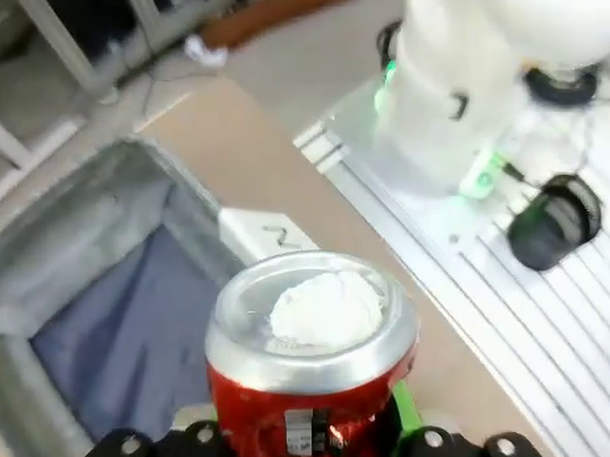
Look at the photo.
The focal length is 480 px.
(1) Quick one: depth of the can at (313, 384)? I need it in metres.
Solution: ~0.104 m.
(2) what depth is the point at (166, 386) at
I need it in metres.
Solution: ~0.354 m.
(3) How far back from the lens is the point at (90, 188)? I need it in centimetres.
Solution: ~35.5 cm.
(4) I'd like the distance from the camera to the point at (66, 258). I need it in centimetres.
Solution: ~37.0 cm.
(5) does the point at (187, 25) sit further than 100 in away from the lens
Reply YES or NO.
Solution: NO.
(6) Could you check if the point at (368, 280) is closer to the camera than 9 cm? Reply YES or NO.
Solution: NO.
